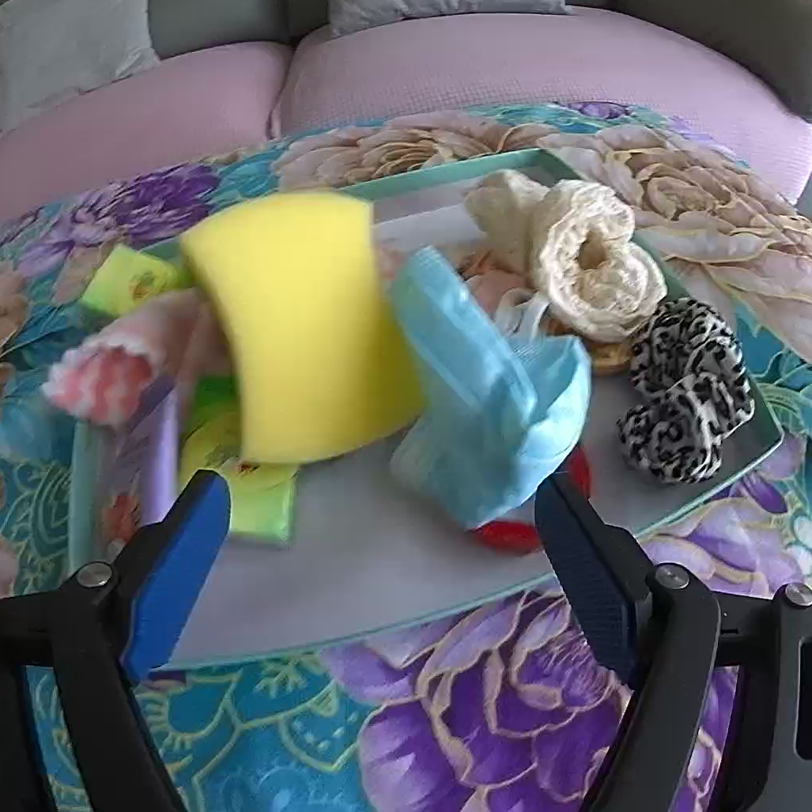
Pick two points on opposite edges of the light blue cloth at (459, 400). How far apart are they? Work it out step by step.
Physical span ~ 6.3 cm
Edge pixels: (406, 487), (503, 329)
Span in the image = sqrt((503 - 406)**2 + (487 - 329)**2) = 185 px
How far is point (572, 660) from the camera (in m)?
0.139
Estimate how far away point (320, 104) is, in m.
0.497
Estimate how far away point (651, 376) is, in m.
0.191
